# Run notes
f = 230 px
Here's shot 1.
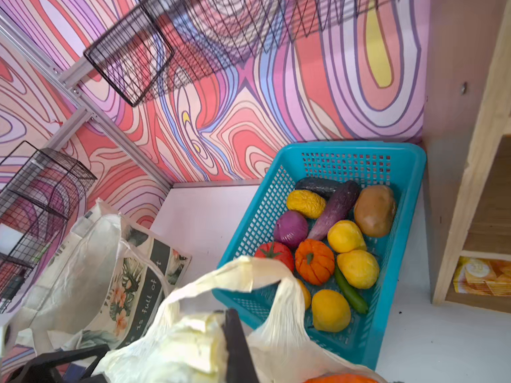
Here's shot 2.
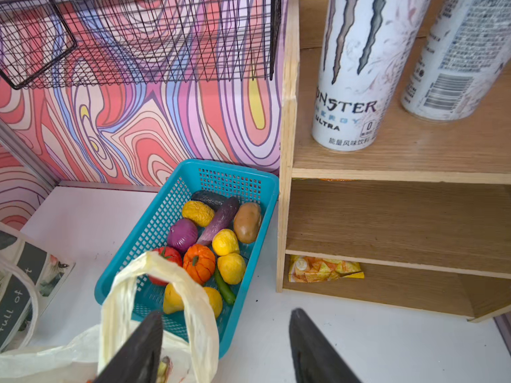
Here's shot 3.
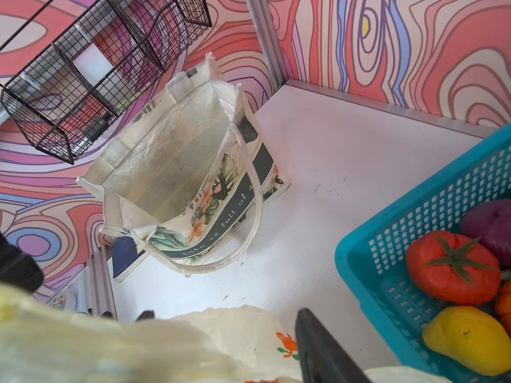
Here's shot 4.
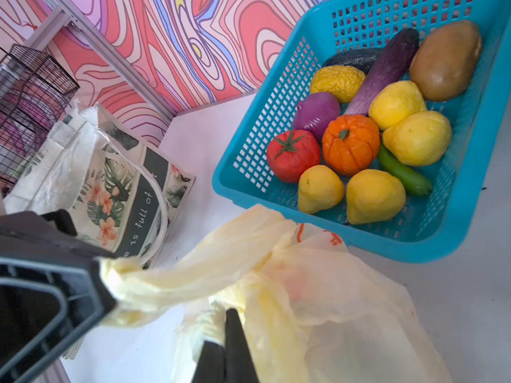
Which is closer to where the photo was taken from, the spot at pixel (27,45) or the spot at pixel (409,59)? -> The spot at pixel (409,59).
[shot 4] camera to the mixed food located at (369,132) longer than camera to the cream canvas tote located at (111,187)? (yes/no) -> No.
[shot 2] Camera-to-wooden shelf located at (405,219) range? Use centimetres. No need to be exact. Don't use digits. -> Thirty-five centimetres.
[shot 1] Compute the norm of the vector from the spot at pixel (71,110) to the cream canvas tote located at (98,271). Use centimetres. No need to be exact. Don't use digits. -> Forty-seven centimetres.
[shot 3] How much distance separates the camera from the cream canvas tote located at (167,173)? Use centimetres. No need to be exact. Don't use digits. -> Forty-three centimetres.
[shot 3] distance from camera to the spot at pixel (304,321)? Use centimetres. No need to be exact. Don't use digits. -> Nine centimetres.
